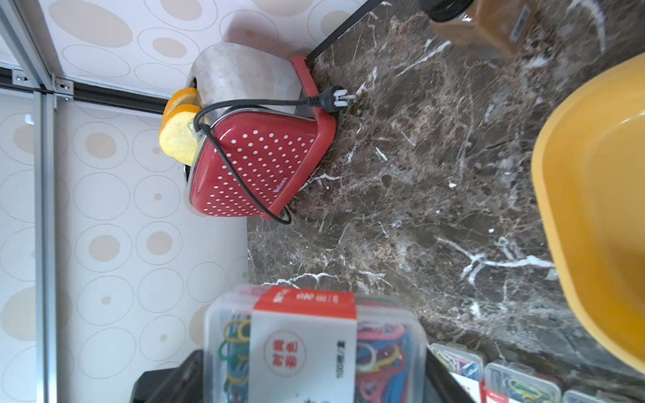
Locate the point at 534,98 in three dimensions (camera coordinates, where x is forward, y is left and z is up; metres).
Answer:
(0.239, -0.182, 0.082)

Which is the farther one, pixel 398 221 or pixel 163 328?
pixel 163 328

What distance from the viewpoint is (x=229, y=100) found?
334mm

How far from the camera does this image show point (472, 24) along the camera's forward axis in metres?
0.203

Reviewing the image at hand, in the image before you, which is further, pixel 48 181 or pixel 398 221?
pixel 48 181

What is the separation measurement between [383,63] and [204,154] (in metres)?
0.273

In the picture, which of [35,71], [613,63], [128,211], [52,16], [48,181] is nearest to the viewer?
[613,63]

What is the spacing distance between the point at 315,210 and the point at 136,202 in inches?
18.38

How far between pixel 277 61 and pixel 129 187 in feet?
1.538

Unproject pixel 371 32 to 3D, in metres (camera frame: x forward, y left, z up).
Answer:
(0.379, -0.066, 0.219)

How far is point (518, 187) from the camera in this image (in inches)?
9.75

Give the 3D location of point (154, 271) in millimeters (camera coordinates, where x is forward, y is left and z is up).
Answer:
(630, 426, -165)

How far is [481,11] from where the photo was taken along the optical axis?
196 millimetres

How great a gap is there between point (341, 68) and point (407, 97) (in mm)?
141

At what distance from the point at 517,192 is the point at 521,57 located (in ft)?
0.367

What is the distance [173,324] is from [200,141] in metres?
0.518

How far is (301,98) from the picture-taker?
437 millimetres

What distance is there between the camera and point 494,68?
0.264 meters

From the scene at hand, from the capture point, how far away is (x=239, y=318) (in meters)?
0.077

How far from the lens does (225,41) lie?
48.3 centimetres

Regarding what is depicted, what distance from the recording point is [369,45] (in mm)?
382

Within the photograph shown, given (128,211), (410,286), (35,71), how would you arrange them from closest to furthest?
(410,286) < (35,71) < (128,211)

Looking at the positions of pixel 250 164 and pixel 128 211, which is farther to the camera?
pixel 128 211
